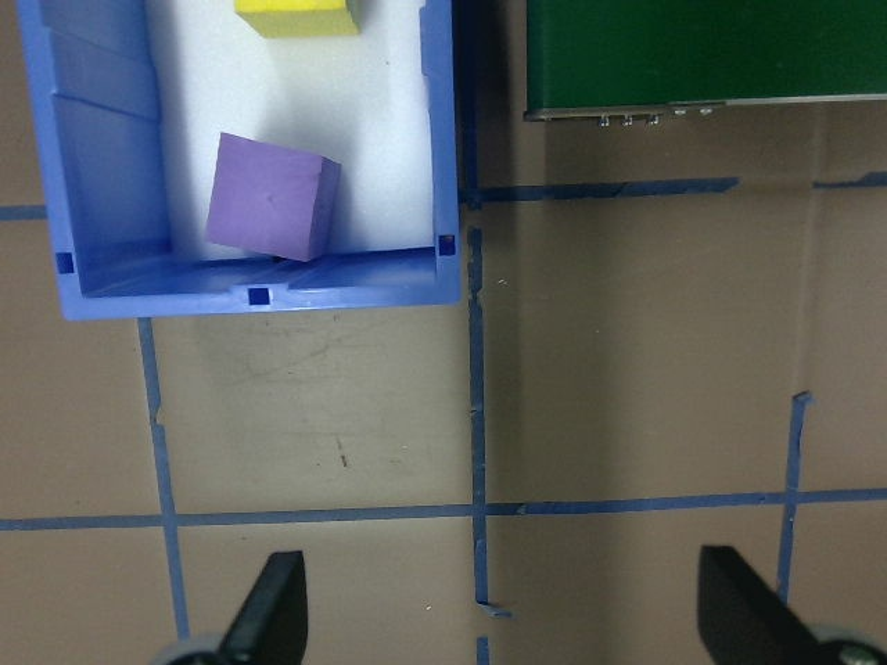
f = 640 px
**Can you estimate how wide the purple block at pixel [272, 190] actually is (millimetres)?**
about 69 millimetres

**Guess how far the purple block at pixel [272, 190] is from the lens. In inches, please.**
about 14.1 inches

